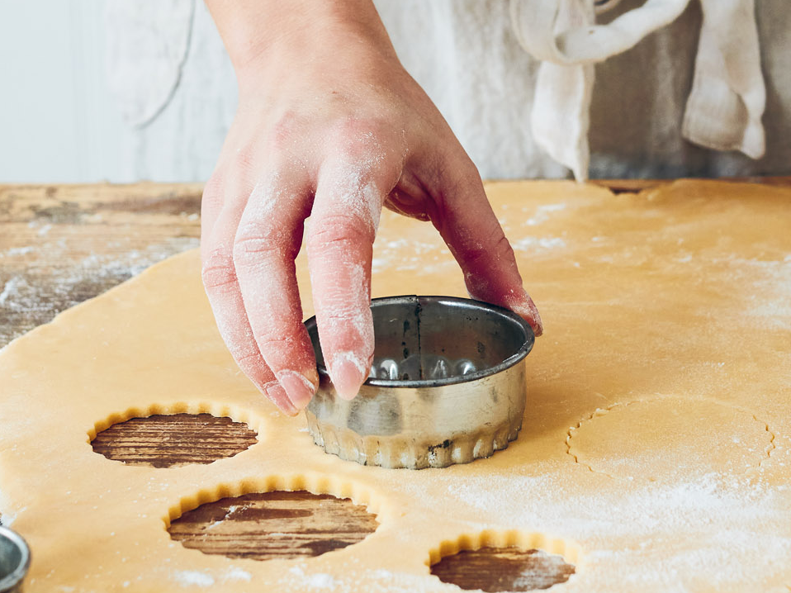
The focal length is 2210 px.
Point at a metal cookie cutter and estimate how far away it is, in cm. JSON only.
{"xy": [426, 385], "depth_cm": 80.1}
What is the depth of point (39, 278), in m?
1.031
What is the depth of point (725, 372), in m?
0.895
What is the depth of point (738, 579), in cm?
73.4
